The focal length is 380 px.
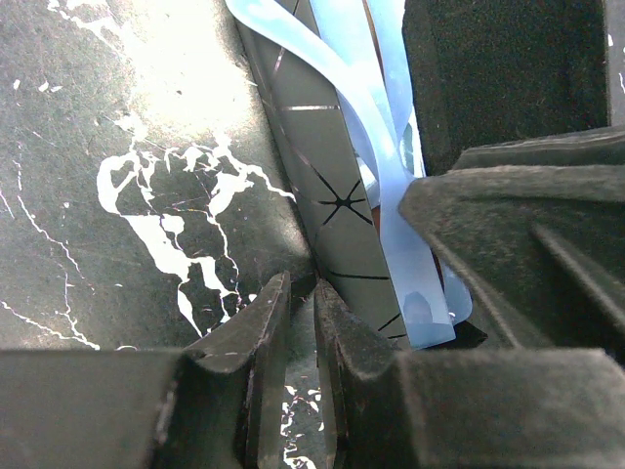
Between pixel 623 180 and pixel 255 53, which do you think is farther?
pixel 255 53

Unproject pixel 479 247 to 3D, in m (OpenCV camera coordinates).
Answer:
(0.042, 0.003, 0.092)

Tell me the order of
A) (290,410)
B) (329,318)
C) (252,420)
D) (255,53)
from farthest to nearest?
(290,410) > (255,53) > (329,318) > (252,420)

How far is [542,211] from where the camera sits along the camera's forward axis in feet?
0.263

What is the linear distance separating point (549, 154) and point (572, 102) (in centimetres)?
6.1

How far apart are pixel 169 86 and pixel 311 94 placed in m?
0.051

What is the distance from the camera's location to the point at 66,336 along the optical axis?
14.3 cm

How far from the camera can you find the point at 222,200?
0.143 metres

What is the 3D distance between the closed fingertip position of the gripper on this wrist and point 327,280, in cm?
1.1

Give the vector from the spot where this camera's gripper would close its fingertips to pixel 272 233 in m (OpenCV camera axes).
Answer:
(-0.011, -0.020, 0.001)

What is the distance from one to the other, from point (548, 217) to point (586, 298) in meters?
0.018

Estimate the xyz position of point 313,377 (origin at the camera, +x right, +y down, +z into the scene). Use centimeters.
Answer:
(0.4, 6.2, 17.0)

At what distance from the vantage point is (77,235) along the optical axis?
0.135 metres

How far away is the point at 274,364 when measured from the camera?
9.7 cm

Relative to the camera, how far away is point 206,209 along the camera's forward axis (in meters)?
0.143

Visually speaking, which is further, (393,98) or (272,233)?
(272,233)

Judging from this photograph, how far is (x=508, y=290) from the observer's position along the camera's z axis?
8.9 cm

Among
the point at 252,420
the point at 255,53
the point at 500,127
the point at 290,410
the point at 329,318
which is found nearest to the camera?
the point at 252,420

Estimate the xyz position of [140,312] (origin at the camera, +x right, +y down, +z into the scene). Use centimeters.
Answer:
(-6.4, 2.9, 14.7)

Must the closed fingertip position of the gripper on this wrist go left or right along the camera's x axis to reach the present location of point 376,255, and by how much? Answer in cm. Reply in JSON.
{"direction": "right", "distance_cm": 2.6}

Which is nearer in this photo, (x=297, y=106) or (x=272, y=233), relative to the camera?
(x=297, y=106)

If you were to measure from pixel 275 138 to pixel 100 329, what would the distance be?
9.8 centimetres

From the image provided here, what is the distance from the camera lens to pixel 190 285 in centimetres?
14.8

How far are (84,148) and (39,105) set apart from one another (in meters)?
0.018

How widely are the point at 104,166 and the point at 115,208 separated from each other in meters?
0.015

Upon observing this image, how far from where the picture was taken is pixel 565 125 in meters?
0.134

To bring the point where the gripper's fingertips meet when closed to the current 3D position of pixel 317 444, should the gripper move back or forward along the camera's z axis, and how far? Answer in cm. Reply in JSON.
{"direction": "forward", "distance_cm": 2.9}
